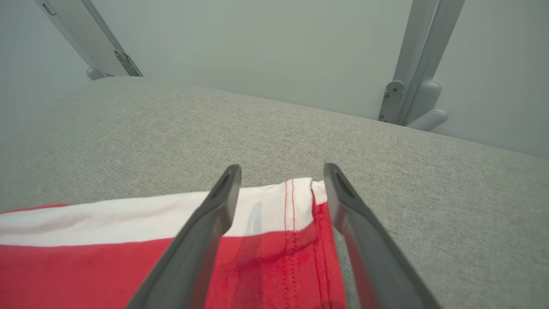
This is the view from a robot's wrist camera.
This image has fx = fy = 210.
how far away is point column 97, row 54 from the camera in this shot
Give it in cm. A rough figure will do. 70 centimetres
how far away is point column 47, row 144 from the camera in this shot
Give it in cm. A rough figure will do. 27 centimetres
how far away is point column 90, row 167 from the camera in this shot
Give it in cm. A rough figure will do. 22 centimetres
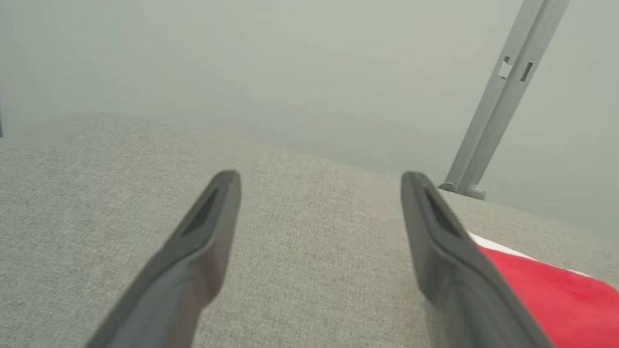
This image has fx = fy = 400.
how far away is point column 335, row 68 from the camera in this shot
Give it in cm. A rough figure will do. 69 centimetres
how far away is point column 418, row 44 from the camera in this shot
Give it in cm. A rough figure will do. 67 centimetres
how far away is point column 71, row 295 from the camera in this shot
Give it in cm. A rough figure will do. 23 centimetres
